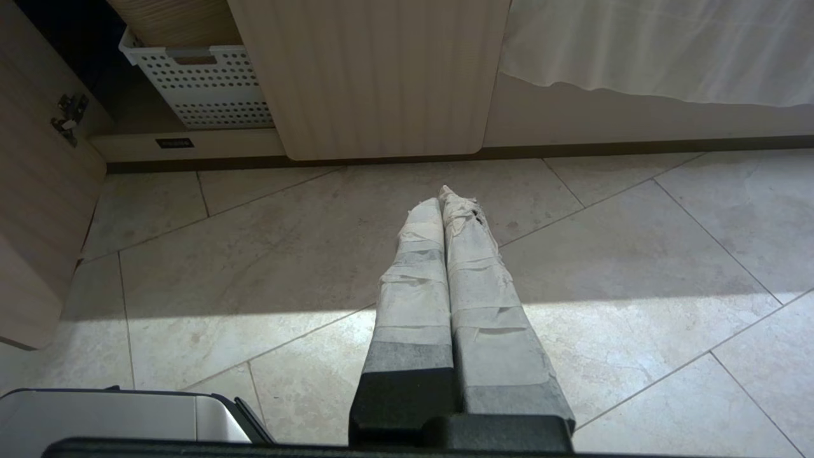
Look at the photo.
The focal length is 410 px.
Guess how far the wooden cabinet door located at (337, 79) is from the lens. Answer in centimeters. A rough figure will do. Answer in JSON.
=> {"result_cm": 72}
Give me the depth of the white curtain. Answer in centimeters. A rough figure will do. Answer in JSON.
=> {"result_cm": 71}
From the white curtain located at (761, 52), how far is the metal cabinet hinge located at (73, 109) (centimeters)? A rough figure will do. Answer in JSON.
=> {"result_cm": 128}
